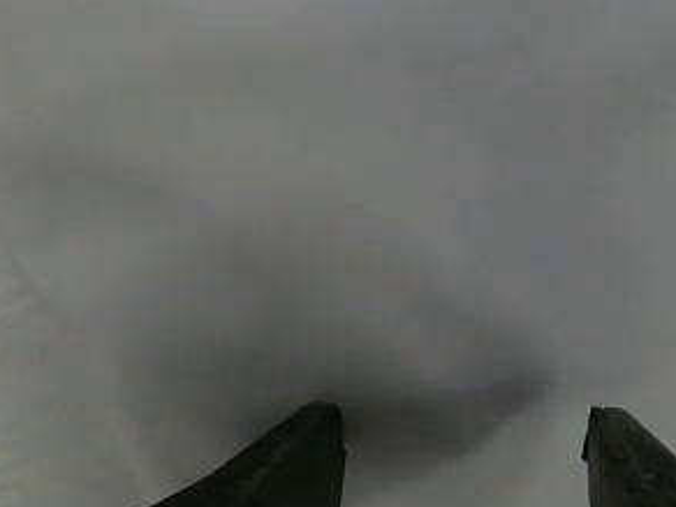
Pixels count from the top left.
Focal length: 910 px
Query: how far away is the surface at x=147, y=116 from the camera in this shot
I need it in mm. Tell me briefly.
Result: The surface at x=147, y=116 sits 132 mm from the camera.
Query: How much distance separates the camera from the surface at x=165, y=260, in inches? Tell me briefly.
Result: The depth of the surface at x=165, y=260 is 5.4 in.
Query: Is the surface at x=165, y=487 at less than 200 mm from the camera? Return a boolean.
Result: True
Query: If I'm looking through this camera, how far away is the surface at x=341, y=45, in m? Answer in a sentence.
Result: The surface at x=341, y=45 appears at a camera distance of 0.133 m.
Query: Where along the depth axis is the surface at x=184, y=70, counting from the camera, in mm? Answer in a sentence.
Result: Along the camera's viewing axis, the surface at x=184, y=70 is 130 mm out.
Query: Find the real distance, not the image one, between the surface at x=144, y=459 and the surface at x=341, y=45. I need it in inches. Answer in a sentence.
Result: The Euclidean distance from the surface at x=144, y=459 to the surface at x=341, y=45 measures 2.8 in.
